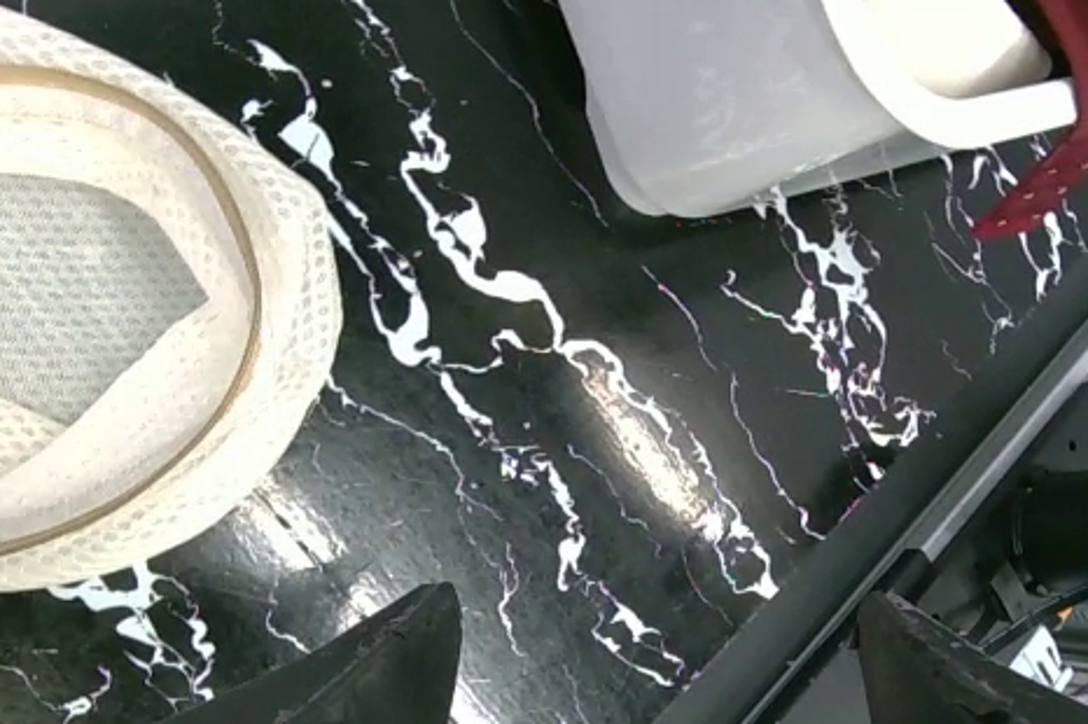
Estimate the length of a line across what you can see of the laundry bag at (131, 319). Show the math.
Physical span ≈ 13.8 cm
Edges: (131, 66), (131, 561)
Span in pixels = 561 − 66 = 495 px
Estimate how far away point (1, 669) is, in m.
0.265
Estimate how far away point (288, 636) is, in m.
0.305
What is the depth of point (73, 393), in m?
0.274
